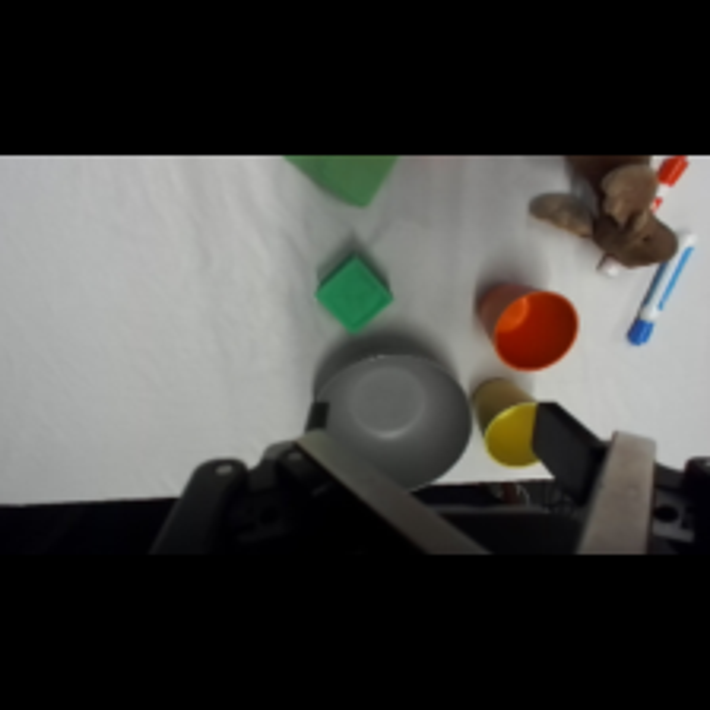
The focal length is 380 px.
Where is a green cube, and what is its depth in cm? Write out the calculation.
Pixel: (353, 293)
Edge pixels: (334, 274), (376, 316)
Span in pixels = √((376 - 334)² + (316 - 274)²) = 59 px
True span ≈ 5.9 cm
Depth = focal length · true span / span in pixels = 380 · 5.9 / 59 = 38.0 cm
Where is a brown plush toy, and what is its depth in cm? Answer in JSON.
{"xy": [626, 226], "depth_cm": 34.3}
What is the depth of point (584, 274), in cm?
42.6
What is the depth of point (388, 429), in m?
0.489
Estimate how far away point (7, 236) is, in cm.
39.7
